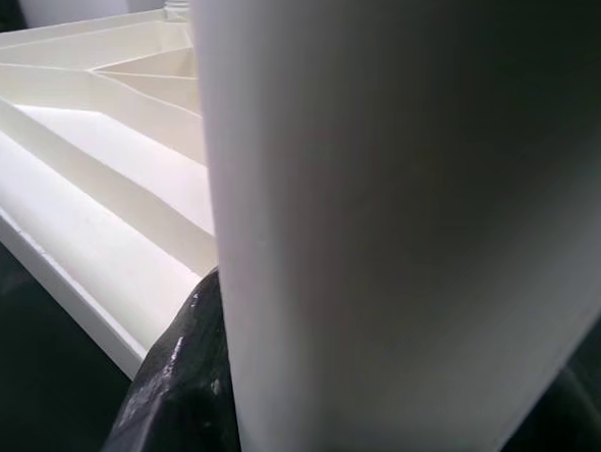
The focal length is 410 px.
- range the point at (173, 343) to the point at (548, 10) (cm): 6
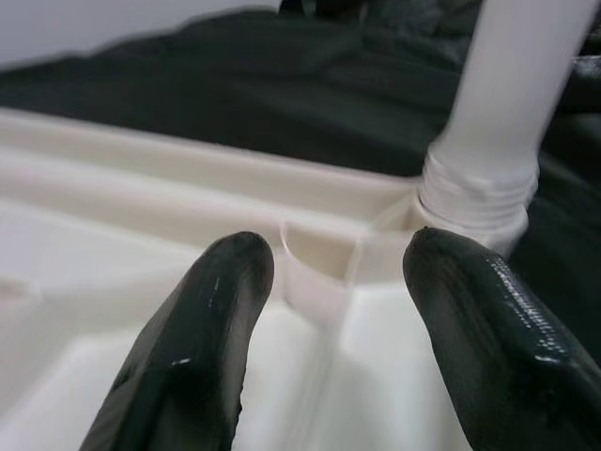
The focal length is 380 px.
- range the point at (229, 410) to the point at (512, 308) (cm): 5
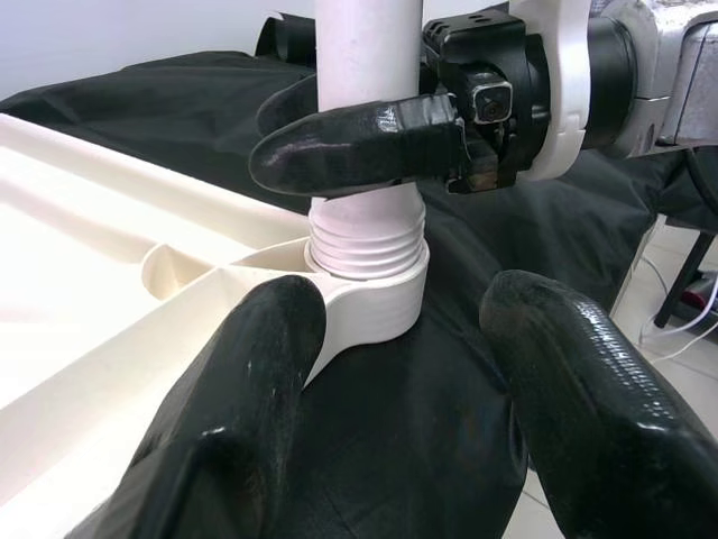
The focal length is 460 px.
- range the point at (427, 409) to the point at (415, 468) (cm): 3
